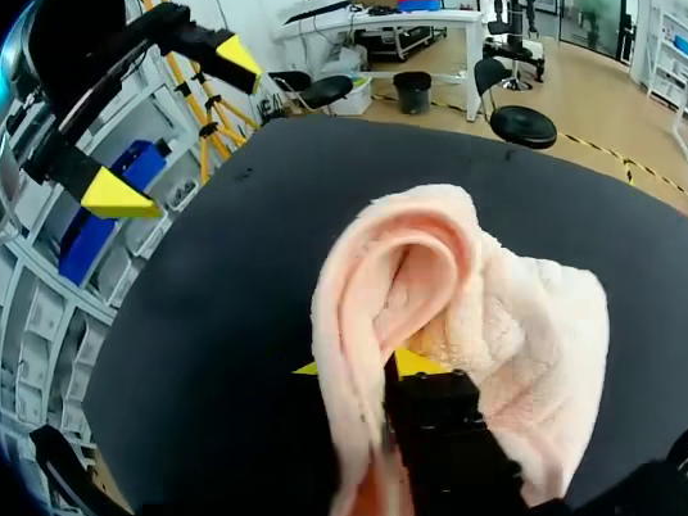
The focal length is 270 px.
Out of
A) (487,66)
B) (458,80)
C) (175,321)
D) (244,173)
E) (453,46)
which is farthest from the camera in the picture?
(453,46)

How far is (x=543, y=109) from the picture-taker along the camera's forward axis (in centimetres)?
143.3

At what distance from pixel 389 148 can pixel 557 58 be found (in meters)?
3.944

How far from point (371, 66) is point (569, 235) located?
9.969 feet

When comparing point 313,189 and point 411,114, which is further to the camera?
point 411,114

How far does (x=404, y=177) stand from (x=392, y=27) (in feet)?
9.214

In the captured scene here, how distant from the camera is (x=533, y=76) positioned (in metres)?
1.722

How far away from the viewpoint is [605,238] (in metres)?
0.174

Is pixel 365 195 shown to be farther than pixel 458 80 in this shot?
No

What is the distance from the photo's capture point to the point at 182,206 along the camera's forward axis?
54.47 inches

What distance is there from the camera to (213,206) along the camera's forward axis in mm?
365

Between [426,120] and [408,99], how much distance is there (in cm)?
19.3

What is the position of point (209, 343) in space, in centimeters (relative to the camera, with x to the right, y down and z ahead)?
(-13.9, 8.6, 24.3)

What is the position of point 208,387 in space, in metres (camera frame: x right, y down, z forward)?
(-0.134, 0.124, 0.217)

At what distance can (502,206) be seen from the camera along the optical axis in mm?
230

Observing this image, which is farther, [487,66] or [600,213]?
[487,66]

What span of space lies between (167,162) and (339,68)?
5.774 feet

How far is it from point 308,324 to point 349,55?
2.703 meters

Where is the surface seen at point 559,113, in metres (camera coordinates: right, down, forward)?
(1.631, -1.136, 1.370)

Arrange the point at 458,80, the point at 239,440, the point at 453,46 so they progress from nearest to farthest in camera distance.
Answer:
1. the point at 239,440
2. the point at 458,80
3. the point at 453,46

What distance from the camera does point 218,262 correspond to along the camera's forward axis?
29.8 centimetres

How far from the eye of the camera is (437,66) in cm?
210.5

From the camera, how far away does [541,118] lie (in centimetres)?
85.2
